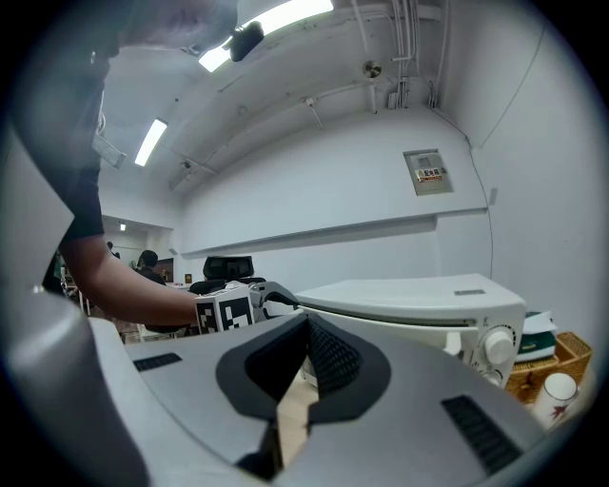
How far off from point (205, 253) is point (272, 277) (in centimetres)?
178.8

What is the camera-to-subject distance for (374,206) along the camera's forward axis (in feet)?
4.560

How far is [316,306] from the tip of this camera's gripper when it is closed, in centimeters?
20.0

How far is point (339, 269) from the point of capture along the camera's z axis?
1.577 meters

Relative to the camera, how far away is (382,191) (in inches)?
53.88

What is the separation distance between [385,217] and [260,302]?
145.9cm

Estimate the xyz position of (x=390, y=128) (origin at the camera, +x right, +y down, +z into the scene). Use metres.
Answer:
(1.038, -1.426, 1.352)

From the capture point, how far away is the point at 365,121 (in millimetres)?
1481

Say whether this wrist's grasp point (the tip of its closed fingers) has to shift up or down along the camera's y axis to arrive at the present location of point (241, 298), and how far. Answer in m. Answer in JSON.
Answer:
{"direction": "down", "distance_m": 0.027}

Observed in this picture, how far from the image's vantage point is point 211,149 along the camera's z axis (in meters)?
2.143

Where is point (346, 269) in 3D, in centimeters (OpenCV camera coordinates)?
(44.0, 29.2, 154.1)

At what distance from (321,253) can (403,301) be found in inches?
58.60

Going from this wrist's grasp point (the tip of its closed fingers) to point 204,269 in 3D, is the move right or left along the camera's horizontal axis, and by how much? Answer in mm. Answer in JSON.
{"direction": "left", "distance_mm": 667}

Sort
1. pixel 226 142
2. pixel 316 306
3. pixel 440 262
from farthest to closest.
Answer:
pixel 226 142 → pixel 440 262 → pixel 316 306

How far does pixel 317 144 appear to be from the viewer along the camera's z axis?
5.653 feet

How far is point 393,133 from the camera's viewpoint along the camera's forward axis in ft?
4.389

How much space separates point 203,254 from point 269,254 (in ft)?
5.907

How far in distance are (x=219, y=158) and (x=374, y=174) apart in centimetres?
263.9

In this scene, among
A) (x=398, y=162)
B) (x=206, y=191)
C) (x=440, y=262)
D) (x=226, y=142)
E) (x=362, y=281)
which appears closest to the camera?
(x=362, y=281)

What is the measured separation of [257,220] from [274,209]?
0.320m

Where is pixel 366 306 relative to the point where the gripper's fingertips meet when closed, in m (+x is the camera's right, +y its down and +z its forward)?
(0.103, 0.050, 0.105)

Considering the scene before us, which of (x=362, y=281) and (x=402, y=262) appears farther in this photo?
(x=402, y=262)

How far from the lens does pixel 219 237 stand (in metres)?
2.329

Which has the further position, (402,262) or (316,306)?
(402,262)

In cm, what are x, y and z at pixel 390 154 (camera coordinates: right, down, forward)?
(95.2, -101.4, 134.8)

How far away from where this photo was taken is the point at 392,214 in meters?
1.310
